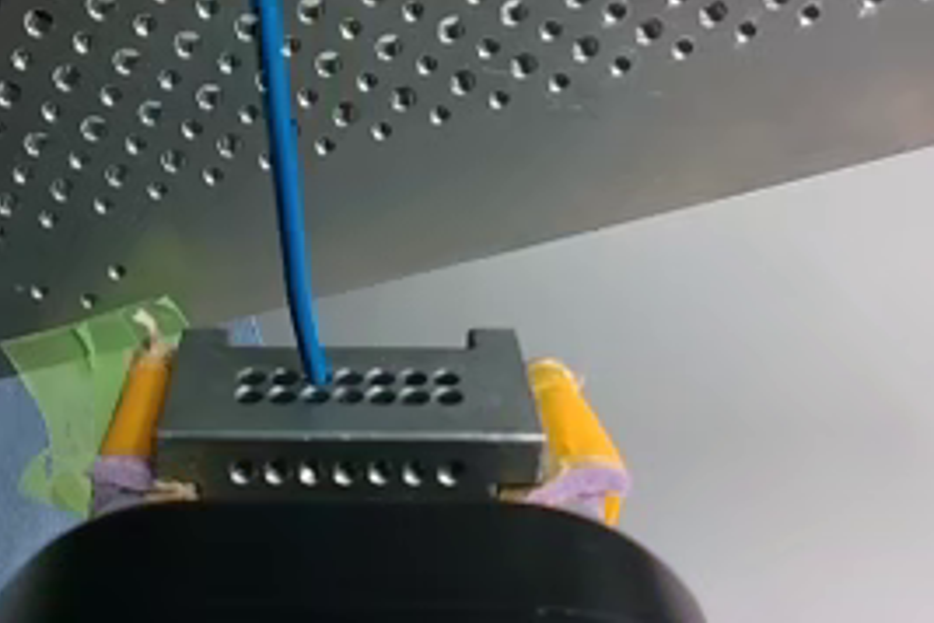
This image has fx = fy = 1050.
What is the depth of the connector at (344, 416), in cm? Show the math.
Actual size ≈ 4.0 cm
Edge pixels: (158, 418), (536, 414)
Size in pixels = √((536 - 158)² + (418 - 414)²) = 378 px
Depth = focal length × actual size / size in pixels = 1050 × 4.0 / 378 = 11.1 cm
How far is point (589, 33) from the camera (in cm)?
33.5
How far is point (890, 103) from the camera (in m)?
0.360
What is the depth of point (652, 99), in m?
0.353
